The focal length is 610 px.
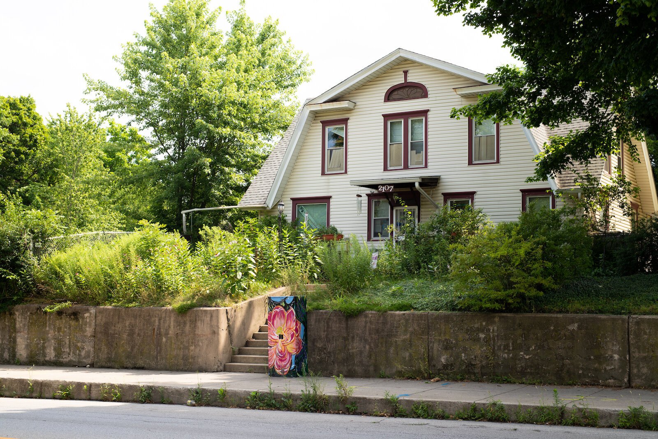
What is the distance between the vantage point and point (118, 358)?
43.9 ft

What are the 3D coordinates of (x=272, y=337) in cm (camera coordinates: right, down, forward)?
(-107, 222, 1156)

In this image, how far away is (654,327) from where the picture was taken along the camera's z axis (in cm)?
931

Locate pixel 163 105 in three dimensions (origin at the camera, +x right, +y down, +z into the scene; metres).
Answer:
(-8.54, -5.88, 31.59)

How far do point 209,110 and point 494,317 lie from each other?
23.7m

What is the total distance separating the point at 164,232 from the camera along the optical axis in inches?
629

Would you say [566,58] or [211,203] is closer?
[566,58]

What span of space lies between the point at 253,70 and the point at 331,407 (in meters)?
28.5

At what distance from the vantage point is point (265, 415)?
8.82 m

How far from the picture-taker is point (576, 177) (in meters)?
19.3

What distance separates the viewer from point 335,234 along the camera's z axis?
22.6 metres

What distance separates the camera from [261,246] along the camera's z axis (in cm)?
1502

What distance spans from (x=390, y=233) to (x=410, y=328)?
1050cm

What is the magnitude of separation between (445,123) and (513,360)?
43.4 ft

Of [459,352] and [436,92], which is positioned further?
[436,92]

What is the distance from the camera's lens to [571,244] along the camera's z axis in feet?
37.0

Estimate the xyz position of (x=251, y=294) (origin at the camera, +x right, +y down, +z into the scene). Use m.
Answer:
(-1.77, 1.72, 14.05)

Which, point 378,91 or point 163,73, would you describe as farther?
point 163,73

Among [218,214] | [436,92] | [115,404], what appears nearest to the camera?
[115,404]

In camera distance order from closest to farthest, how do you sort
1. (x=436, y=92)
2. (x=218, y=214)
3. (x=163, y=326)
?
(x=163, y=326) → (x=436, y=92) → (x=218, y=214)

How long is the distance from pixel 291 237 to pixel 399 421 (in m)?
13.3

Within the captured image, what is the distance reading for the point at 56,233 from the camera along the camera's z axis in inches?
626

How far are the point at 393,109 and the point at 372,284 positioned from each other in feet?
34.3
